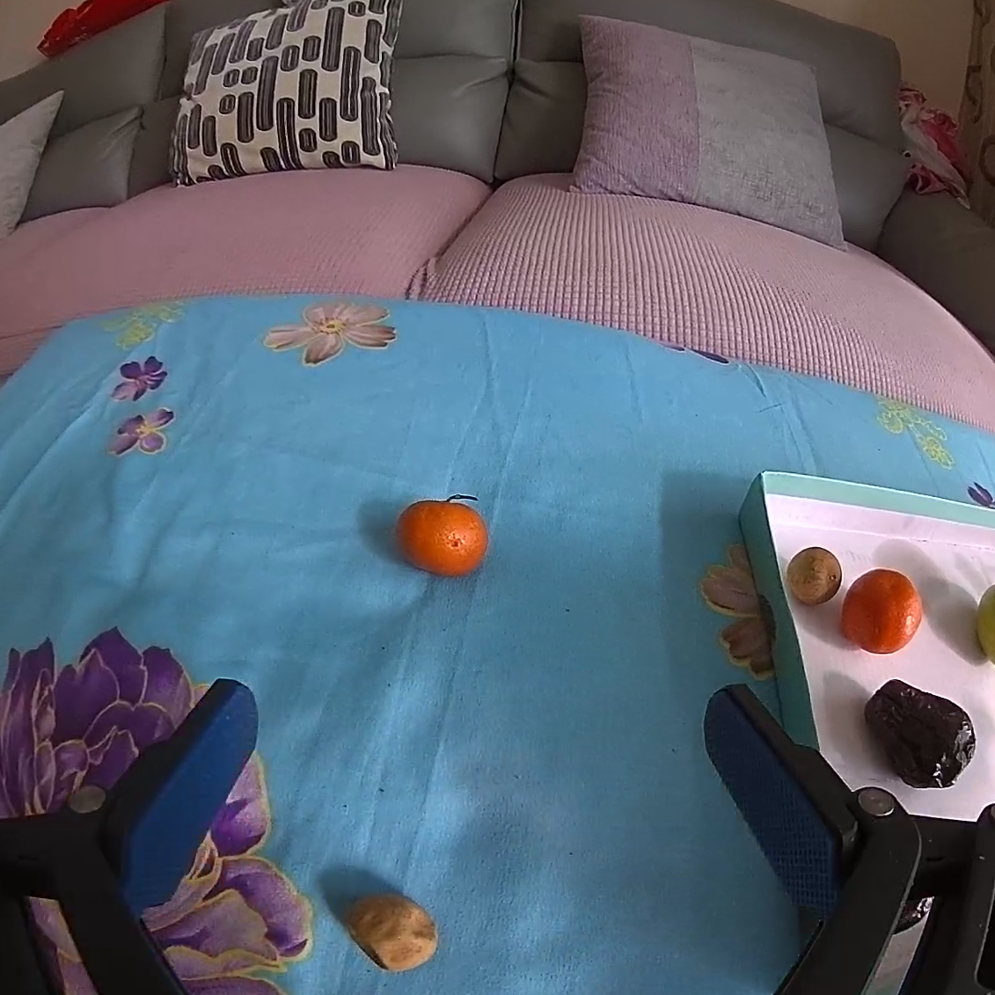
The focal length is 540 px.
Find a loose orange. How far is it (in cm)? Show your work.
Pixel: (442, 537)
Endpoints: (397, 544), (488, 531)
Span in pixels = sqrt((488 - 397)^2 + (544 - 531)^2) = 92 px
Real span ≈ 3.6 cm
Depth = focal length * real span / span in pixels = 540 * 3.6 / 92 = 21.1 cm
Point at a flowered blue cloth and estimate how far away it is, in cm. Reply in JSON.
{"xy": [292, 452], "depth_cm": 25.9}
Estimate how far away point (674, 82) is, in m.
0.523
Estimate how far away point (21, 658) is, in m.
0.170
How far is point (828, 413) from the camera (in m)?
0.307
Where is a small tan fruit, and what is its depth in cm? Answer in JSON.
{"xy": [393, 932], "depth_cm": 11.7}
